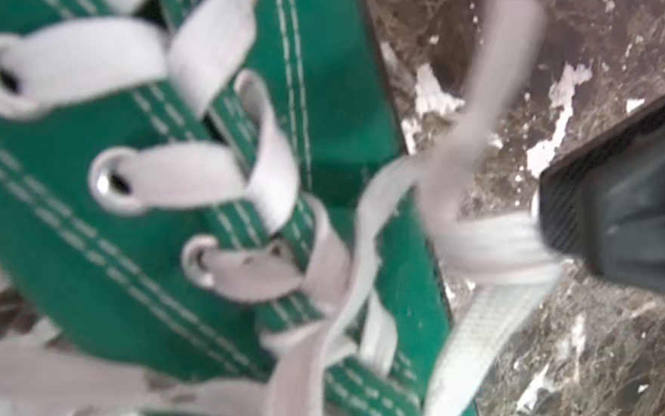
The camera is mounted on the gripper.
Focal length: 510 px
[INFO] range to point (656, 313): 20.8cm
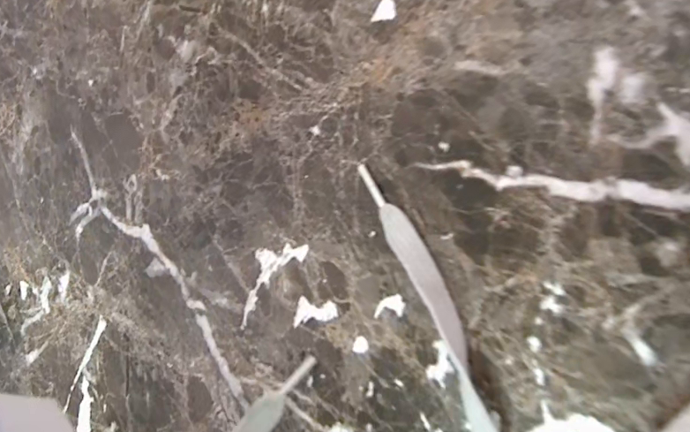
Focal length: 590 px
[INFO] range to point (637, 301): 16.7cm
